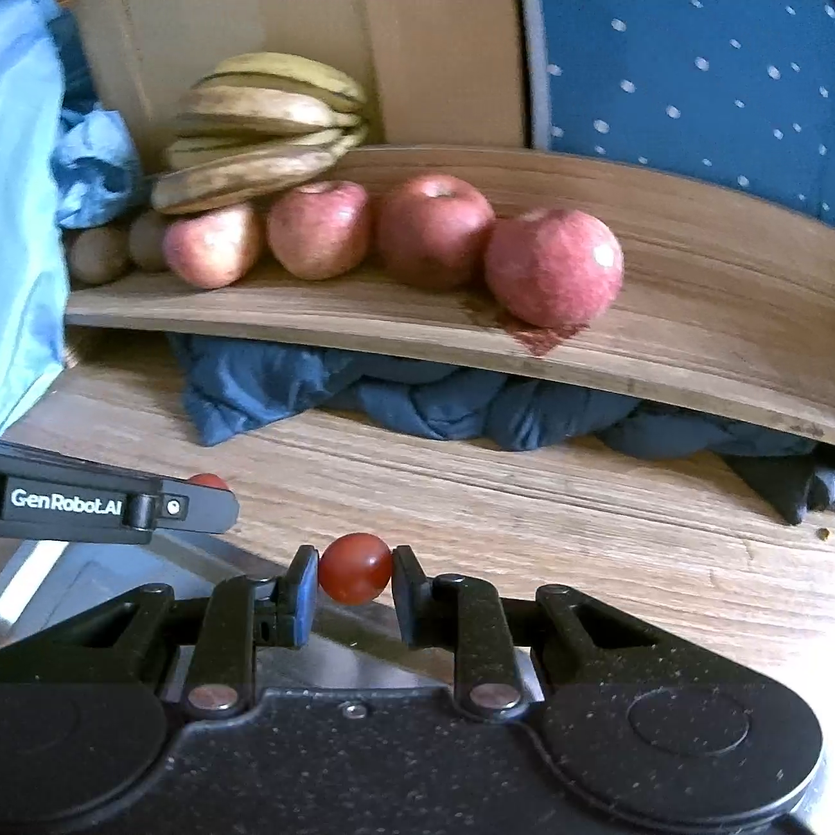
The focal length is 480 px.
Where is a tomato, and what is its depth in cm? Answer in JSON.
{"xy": [354, 569], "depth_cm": 13.6}
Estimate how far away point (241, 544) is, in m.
0.247
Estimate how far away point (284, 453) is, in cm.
28.5
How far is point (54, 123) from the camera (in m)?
0.279
